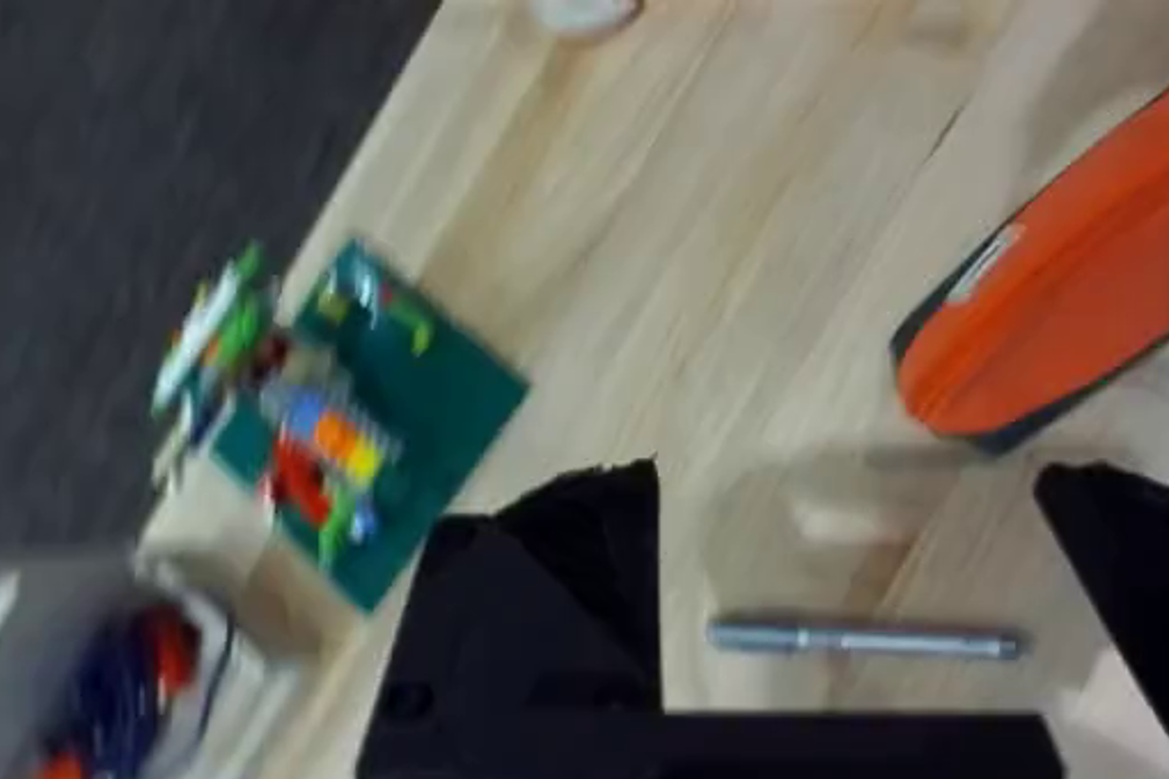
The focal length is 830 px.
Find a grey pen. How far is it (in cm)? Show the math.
Pixel: (865, 642)
Edges: (707, 632), (1020, 641)
Apparent span = sqrt((1020 - 707)^2 + (641 - 632)^2) = 313 px
Real span: about 14.2 cm
Distance = focal length * real span / apparent span = 830 * 14.2 / 313 = 37.7 cm
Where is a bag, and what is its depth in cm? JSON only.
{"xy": [1147, 218], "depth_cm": 29.8}
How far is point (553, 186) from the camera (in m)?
0.480
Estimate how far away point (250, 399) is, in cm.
51.8
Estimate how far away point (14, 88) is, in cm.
195.5
